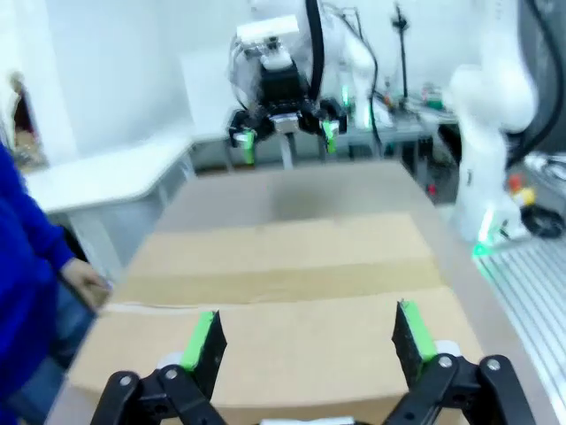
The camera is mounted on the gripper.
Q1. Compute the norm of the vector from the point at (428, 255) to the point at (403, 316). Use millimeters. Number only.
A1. 198

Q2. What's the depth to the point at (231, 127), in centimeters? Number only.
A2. 38.6

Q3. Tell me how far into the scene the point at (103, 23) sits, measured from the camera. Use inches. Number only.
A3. 62.6

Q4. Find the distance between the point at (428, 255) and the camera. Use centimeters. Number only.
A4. 29.4

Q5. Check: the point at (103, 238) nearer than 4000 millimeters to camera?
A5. Yes

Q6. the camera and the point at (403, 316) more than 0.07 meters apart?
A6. Yes

